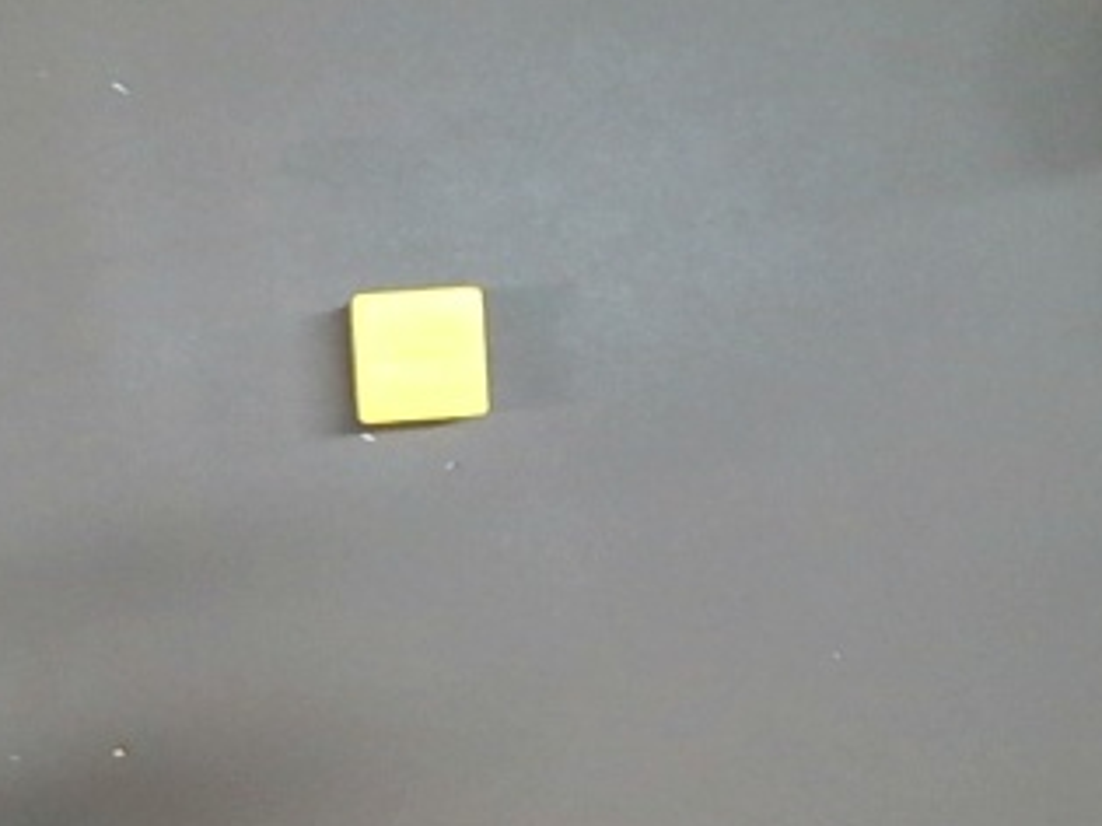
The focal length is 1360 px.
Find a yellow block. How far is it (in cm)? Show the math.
Position in the image: (418, 341)
Edge pixels: (356, 359), (485, 351)
Size in pixels = √((485 - 356)² + (359 - 351)²) = 129 px
Physical size ≈ 4.9 cm
Distance = focal length · physical size / size in pixels = 1360 · 4.9 / 129 = 51.7 cm
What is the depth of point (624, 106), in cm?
54.7
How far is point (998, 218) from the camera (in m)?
0.556
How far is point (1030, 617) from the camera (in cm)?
58.3
